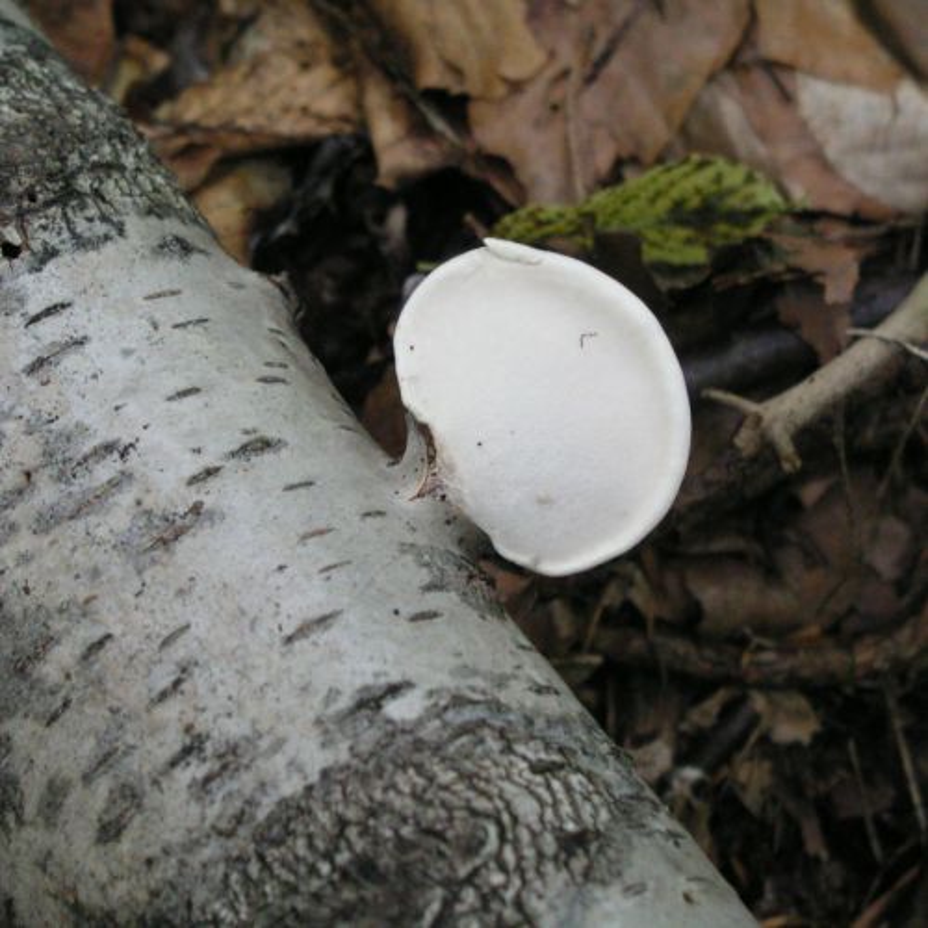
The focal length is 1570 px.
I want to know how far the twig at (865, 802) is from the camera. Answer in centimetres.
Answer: 46.5 centimeters
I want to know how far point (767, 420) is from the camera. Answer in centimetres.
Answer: 44.1 centimeters
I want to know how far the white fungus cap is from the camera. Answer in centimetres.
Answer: 34.7 centimeters
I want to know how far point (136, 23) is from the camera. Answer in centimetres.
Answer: 56.8 centimeters
